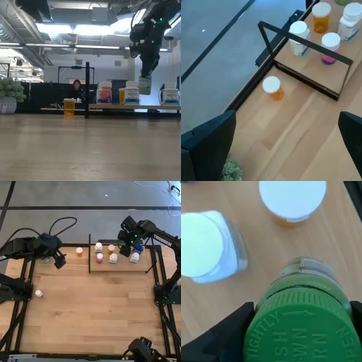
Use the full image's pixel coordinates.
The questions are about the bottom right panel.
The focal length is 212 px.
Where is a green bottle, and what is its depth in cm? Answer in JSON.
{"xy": [296, 338], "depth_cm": 7.5}
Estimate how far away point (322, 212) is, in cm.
20.5
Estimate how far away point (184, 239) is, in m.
0.12
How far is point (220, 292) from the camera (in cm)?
21.1
